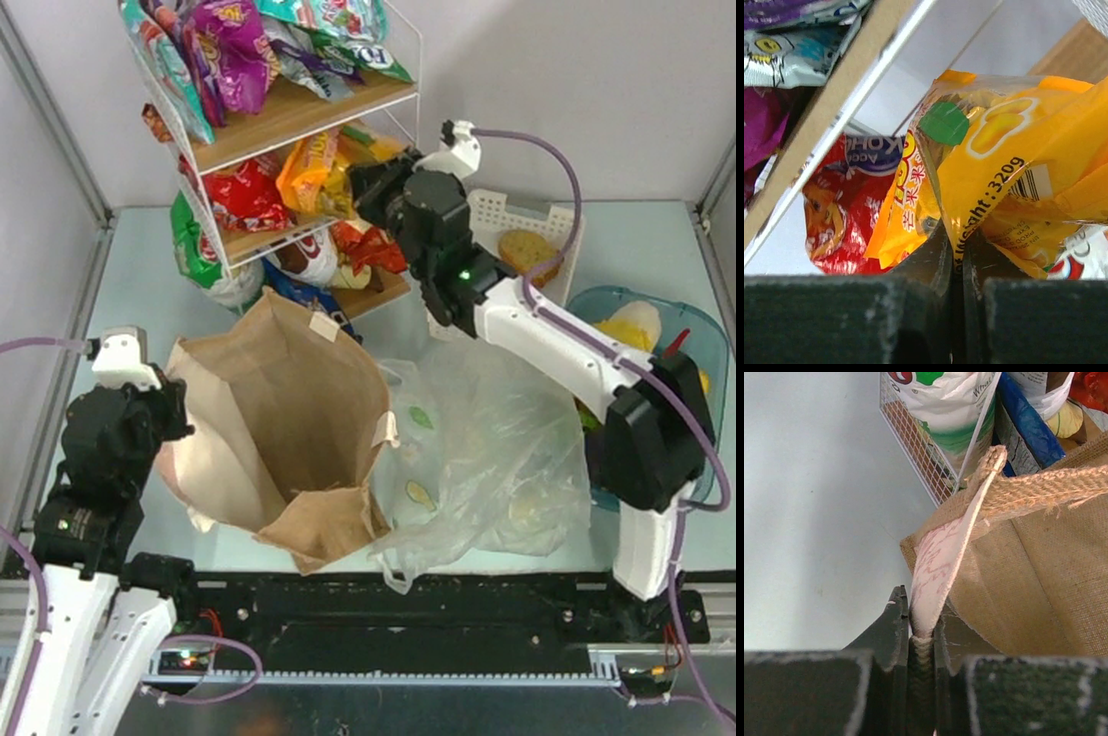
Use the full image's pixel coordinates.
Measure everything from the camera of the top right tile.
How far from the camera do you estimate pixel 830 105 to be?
0.13 m

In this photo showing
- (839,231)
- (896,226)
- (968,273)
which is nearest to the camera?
(968,273)

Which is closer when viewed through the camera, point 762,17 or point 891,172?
point 762,17

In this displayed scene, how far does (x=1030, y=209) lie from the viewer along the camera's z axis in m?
0.11

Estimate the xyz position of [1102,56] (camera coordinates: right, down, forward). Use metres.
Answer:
(0.139, -0.099, 0.243)

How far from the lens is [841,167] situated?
0.944 ft

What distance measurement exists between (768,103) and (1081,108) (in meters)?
0.18

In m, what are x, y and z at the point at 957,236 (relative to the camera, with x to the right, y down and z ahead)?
(0.010, 0.017, 0.102)

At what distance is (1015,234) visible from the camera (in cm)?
12.1

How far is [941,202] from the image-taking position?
0.11 metres

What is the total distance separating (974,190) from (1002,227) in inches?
1.07

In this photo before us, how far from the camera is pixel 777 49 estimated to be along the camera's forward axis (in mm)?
163

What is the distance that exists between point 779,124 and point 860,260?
11.7 centimetres

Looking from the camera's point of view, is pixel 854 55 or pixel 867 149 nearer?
pixel 854 55

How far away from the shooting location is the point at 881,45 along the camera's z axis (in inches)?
4.62

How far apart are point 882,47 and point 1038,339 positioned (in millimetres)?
111

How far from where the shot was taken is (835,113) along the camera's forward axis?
0.439ft
